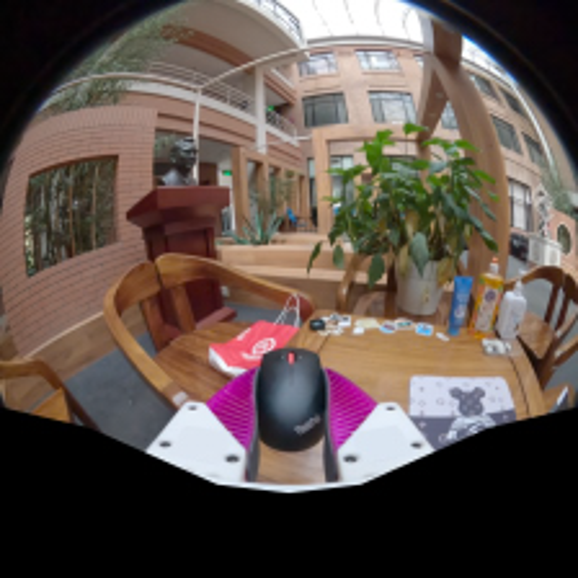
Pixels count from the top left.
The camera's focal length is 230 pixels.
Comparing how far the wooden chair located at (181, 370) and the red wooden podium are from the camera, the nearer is the wooden chair.
